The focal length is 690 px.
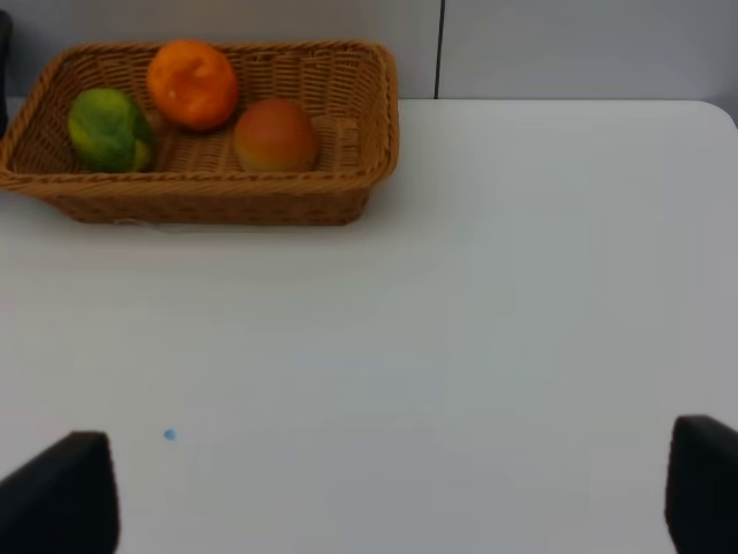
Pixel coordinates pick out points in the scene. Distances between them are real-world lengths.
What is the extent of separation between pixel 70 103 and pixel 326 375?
346 mm

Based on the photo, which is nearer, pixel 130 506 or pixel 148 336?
pixel 130 506

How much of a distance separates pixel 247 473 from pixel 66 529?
0.317 meters

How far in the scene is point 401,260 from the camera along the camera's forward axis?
53.0cm

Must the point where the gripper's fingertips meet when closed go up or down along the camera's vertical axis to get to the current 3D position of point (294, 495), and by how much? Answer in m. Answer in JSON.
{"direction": "down", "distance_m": 0.091}

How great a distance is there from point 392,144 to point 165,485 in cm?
27.9

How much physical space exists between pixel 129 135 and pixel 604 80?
1.414ft

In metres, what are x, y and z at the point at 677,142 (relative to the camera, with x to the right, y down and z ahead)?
(0.277, -0.125, 0.628)

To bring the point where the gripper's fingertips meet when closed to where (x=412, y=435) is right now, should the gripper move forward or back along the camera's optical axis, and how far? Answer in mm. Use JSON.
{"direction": "forward", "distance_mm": 305}

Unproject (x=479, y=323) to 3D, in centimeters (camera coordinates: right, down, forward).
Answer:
(7.8, 2.9, 48.5)

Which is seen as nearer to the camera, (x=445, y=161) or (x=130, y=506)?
(x=130, y=506)

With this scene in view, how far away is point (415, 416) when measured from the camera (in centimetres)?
43.5

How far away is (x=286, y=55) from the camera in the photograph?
0.616 meters

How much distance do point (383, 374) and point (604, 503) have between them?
0.498ft

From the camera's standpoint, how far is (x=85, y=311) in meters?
0.498

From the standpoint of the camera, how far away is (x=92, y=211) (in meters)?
0.534

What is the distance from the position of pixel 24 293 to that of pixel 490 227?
13.94 inches

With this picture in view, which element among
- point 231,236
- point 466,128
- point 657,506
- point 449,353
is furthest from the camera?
point 466,128

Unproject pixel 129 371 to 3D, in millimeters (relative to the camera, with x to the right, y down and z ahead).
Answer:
(-157, 59, 461)

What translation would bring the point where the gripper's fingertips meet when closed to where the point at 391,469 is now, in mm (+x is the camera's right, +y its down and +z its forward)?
(9, 79, 290)

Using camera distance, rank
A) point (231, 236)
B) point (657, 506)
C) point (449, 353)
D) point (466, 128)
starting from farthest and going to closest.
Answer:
point (466, 128)
point (231, 236)
point (449, 353)
point (657, 506)

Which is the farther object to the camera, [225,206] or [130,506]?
[225,206]

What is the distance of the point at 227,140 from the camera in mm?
613

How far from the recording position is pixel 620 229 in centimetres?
55.1

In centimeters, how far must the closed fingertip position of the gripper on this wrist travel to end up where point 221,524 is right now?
30.0

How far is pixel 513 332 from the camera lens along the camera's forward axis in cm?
47.9

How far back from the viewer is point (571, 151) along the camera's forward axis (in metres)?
0.621
